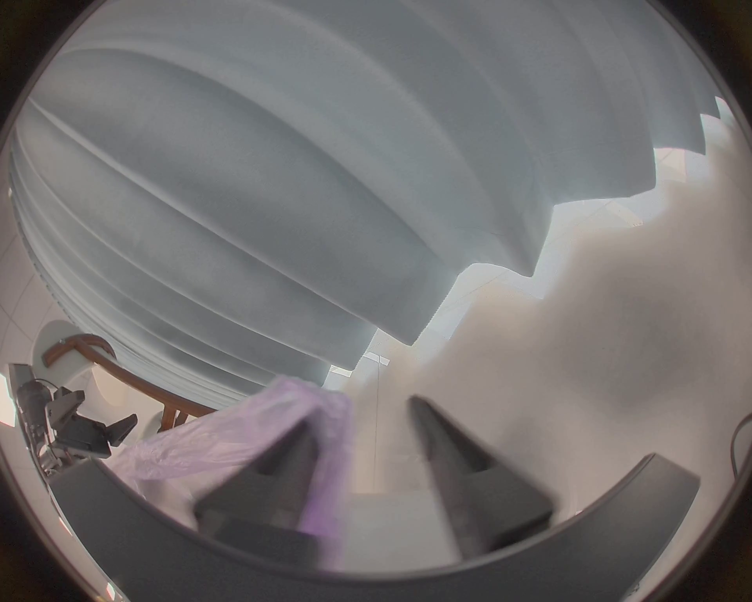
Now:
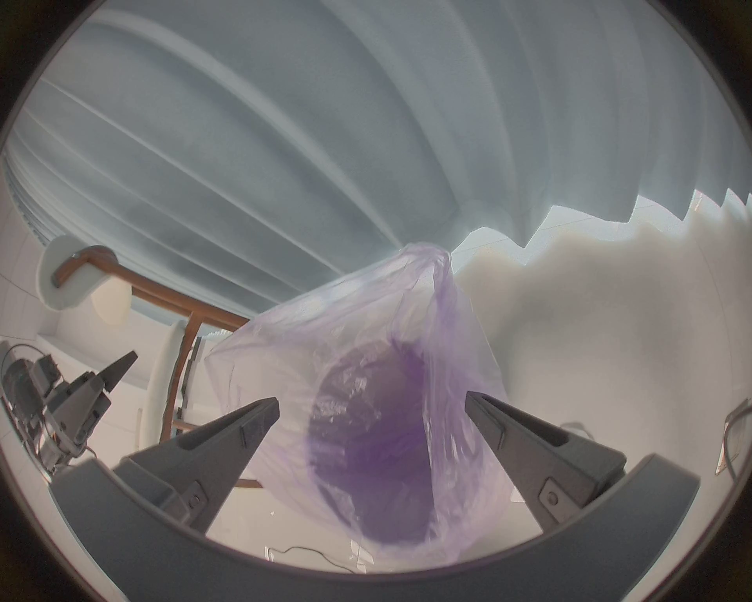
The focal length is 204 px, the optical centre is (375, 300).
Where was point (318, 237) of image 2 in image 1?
[274, 321]
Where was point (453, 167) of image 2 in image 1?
[399, 199]
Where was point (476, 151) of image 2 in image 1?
[413, 164]
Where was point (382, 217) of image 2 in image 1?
[317, 287]
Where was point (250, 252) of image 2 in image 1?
[222, 341]
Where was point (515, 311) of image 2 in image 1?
[542, 375]
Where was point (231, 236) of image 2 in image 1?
[201, 326]
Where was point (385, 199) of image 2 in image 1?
[312, 264]
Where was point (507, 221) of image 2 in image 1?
[498, 246]
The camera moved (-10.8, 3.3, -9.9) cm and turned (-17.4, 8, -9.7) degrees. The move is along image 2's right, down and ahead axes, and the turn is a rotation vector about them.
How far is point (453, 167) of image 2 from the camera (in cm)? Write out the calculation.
Match in image 1: (399, 199)
Lens distortion: too large to triangulate
Depth ≈ 30.0 cm
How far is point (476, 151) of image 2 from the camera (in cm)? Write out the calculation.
Match in image 1: (413, 164)
Lens distortion: too large to triangulate
Depth ≈ 25.2 cm
